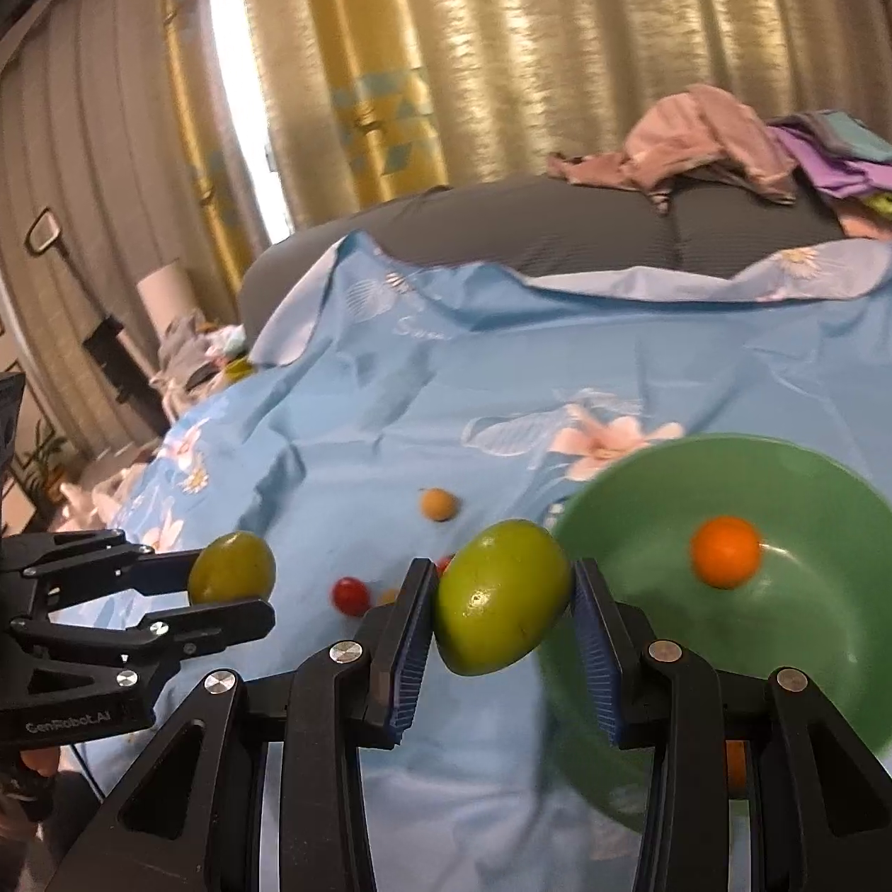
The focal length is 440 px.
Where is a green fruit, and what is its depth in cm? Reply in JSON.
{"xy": [501, 592], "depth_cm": 10.1}
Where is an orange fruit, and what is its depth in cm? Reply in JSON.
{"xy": [725, 554], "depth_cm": 22.5}
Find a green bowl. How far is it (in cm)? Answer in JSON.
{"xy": [839, 602], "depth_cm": 19.5}
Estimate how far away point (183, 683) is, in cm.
21.5
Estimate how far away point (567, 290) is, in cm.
55.4
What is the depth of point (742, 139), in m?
0.40
